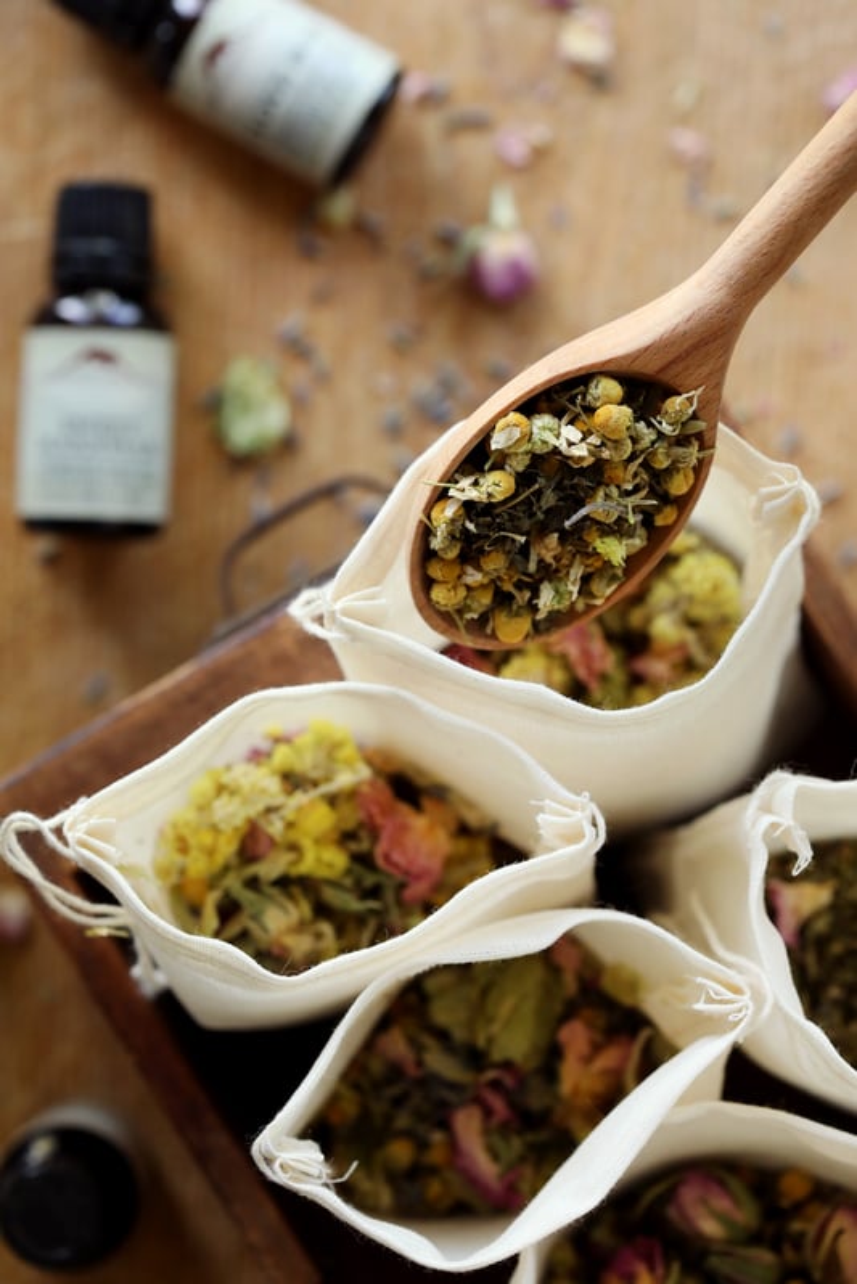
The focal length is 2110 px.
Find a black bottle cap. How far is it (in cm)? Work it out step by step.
Pixel: (102, 238)
Edge pixels: (95, 286), (110, 184)
Apparent span = sqrt((110 - 95)^2 + (286 - 184)^2) = 103 px
Real span ≈ 2.0 cm
Distance from the camera = focal length * real span / apparent span = 2110 * 2.0 / 103 = 41.0 cm
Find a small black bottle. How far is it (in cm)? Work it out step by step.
Pixel: (97, 375)
Edge pixels: (90, 532), (103, 182)
Apparent span = sqrt((103 - 90)^2 + (532 - 182)^2) = 350 px
Real span ≈ 6.9 cm
Distance from the camera = focal length * real span / apparent span = 2110 * 6.9 / 350 = 41.6 cm
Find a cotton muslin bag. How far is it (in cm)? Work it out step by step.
Pixel: (571, 731)
Edge pixels: (291, 611), (798, 659)
Apparent span = sqrt((798 - 291)^2 + (659 - 611)^2) = 509 px
Real span ≈ 7.9 cm
Distance from the camera = focal length * real span / apparent span = 2110 * 7.9 / 509 = 32.7 cm
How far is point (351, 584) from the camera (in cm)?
31.7
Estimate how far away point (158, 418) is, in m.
0.414
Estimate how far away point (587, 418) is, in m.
0.308
